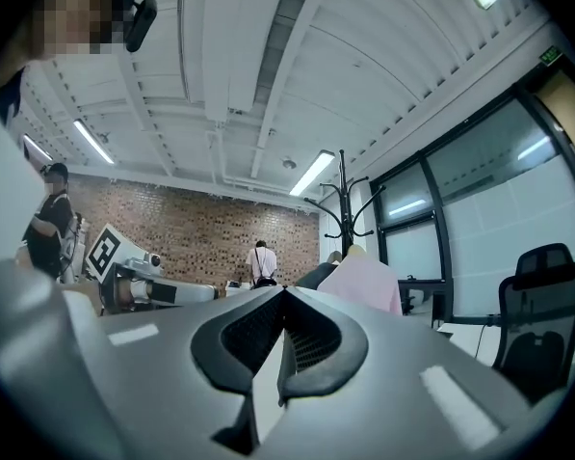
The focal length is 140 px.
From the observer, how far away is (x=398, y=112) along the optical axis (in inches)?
46.94

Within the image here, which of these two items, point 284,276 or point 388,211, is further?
point 284,276

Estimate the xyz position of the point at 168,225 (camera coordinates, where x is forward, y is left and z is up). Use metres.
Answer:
(2.336, 2.290, 0.061)

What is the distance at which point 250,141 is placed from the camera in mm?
1947

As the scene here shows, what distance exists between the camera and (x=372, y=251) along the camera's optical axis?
6.486ft

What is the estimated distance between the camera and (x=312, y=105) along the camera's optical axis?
4.392ft

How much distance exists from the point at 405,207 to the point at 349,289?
2.04 metres

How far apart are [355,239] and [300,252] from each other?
1.28 meters

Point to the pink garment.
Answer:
[366, 278]

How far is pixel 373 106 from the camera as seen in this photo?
1213mm

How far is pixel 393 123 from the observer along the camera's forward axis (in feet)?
4.49

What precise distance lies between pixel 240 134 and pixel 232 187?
118.9 cm

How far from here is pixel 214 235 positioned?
259.8 cm

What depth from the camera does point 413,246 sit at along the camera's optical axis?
154.1 centimetres

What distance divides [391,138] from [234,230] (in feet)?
9.84

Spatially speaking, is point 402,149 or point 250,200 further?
point 250,200

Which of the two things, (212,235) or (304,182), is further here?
(212,235)

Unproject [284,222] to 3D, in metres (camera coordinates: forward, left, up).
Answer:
(3.160, 0.064, 0.167)
